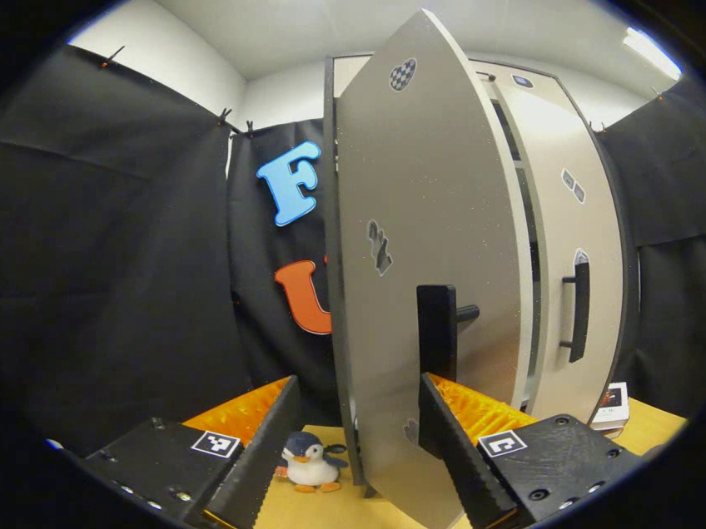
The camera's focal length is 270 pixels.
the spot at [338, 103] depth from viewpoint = 36.2 cm
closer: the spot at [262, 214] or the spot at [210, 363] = The spot at [210, 363]
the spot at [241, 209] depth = 94.7 cm
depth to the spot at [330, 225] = 35.6 cm
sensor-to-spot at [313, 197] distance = 95.7 cm
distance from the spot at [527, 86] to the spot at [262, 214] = 95.8 cm
